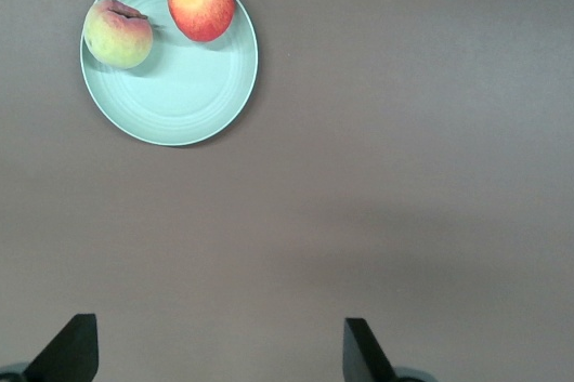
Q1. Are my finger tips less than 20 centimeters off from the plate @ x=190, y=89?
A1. No.

